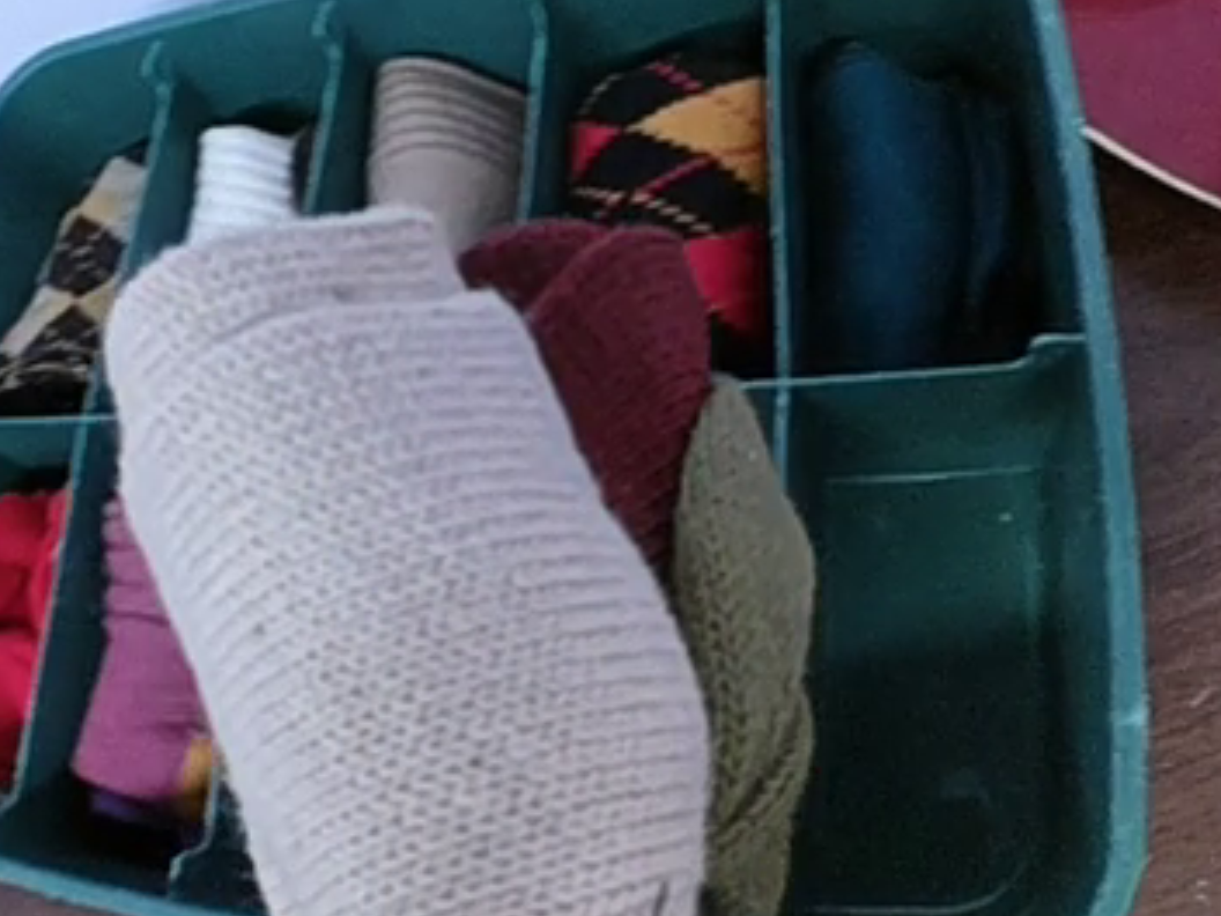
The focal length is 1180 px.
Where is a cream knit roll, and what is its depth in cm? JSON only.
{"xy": [424, 626], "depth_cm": 7.5}
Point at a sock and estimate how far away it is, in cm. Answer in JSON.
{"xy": [46, 355], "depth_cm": 32.0}
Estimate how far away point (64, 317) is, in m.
0.33
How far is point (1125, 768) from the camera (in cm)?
15.9
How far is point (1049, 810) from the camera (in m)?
0.23
